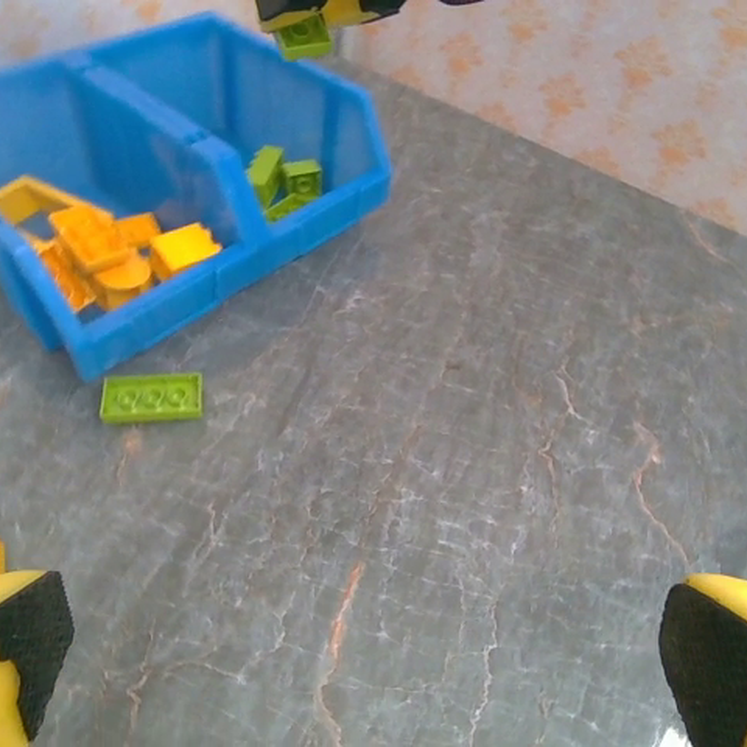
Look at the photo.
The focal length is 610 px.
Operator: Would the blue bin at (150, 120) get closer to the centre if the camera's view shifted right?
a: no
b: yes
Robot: a
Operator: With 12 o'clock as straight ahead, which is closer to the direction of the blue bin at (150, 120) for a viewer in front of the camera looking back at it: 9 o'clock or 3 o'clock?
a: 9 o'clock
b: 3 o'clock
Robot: b
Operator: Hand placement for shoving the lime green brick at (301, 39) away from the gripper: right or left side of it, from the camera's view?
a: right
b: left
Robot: a
